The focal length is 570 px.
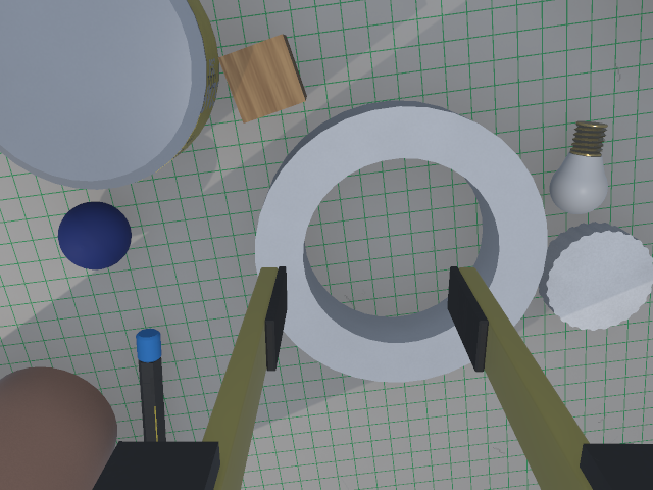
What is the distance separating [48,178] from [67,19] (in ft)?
0.177

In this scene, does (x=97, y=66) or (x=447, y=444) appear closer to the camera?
(x=97, y=66)

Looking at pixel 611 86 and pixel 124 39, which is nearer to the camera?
pixel 124 39

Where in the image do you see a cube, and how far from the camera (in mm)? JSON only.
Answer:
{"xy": [263, 78], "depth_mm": 200}

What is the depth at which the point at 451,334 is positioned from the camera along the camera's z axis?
0.233 m

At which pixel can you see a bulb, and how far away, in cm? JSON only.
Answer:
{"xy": [582, 172], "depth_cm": 21.8}

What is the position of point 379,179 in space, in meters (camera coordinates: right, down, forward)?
(0.022, -0.027, 0.236)

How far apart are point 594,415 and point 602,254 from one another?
0.089 metres

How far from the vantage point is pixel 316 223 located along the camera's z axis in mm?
242

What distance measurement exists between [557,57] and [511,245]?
0.075 metres

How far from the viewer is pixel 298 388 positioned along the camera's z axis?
0.268m

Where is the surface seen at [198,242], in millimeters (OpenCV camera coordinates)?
(-55, -1, 244)

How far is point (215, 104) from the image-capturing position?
8.88 inches

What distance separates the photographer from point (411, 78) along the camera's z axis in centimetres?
22.3

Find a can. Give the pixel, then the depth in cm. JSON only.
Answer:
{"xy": [103, 87], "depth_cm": 18.9}

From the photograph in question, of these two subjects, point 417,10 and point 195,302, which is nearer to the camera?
point 417,10

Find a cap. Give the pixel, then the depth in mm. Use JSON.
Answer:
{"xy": [596, 276], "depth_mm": 238}

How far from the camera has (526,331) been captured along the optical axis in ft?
0.853

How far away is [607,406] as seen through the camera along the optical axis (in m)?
0.274

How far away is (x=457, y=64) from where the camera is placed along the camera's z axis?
0.728 feet

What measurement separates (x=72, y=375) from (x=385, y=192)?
0.165 m

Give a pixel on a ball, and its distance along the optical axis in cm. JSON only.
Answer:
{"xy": [94, 235], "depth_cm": 21.6}

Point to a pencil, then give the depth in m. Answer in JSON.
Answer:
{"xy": [151, 384], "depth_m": 0.255}
